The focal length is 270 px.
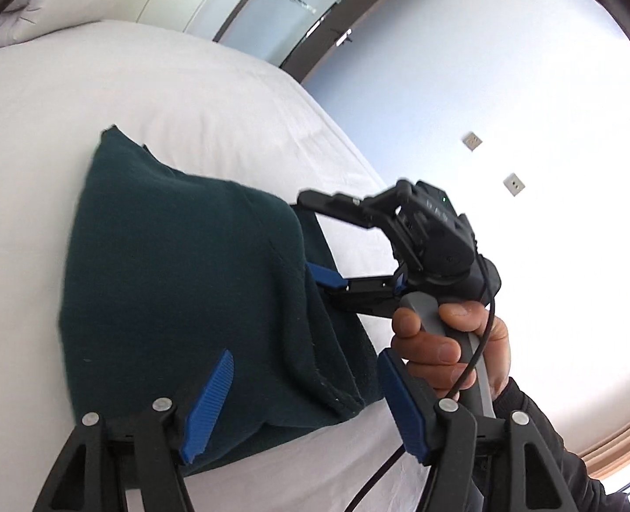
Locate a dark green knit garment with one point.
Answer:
(180,291)

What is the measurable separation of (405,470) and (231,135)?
0.610m

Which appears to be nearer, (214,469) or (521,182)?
(214,469)

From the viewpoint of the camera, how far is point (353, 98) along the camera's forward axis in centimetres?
199.4

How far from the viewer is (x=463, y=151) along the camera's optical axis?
147.6cm

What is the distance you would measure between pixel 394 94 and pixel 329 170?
165.0 cm

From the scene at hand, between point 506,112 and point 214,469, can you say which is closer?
point 214,469

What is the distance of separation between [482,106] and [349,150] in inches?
50.77

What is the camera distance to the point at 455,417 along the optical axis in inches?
2.47

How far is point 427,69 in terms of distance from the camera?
5.080 ft

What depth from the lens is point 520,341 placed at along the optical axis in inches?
49.74

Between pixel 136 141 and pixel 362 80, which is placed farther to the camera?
pixel 362 80

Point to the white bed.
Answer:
[84, 99]

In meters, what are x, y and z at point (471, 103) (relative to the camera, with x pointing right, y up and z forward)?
(1.051, 1.051, 1.381)

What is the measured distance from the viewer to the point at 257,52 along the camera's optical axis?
9.619ft

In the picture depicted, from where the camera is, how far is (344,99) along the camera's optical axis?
2.050 meters

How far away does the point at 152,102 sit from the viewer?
1.264 feet

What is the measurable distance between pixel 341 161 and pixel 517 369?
65.12 inches

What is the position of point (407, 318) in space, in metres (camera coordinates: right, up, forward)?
(0.064, -0.042, 0.175)
